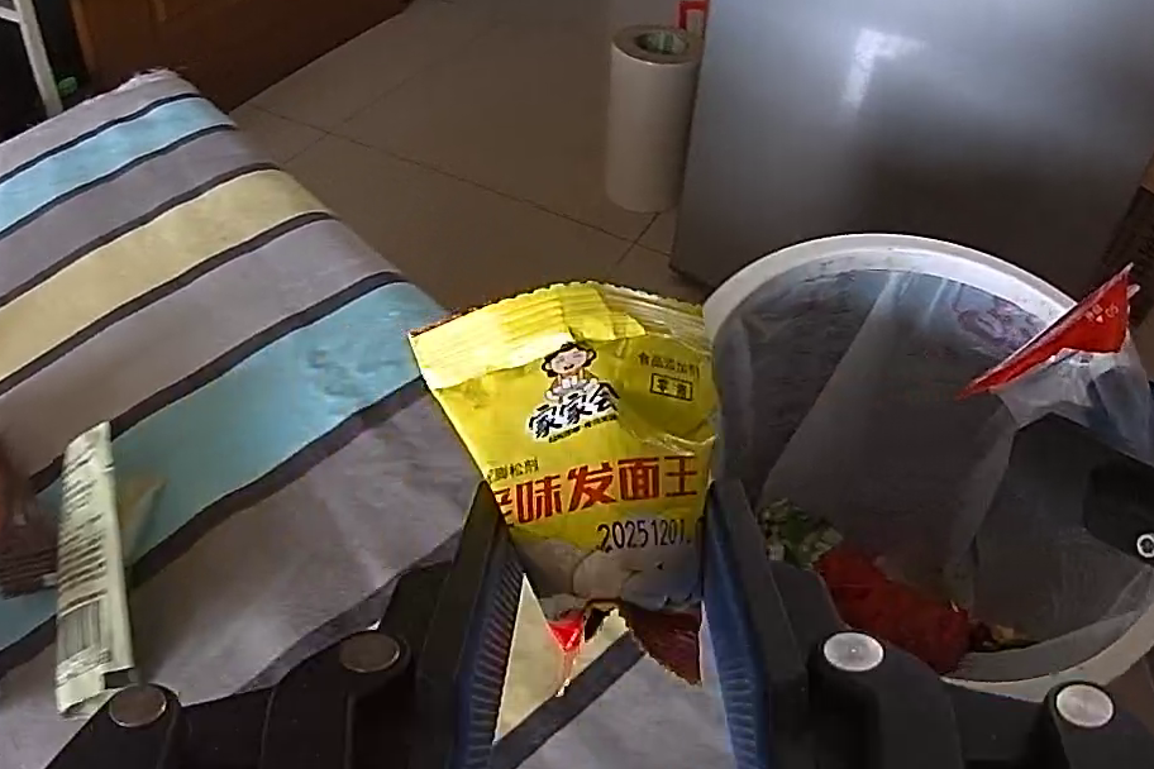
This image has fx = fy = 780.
Euclidean distance the yellow packet at pixel (x=577, y=396) to the fridge at pixel (x=1035, y=30) (mm)	670
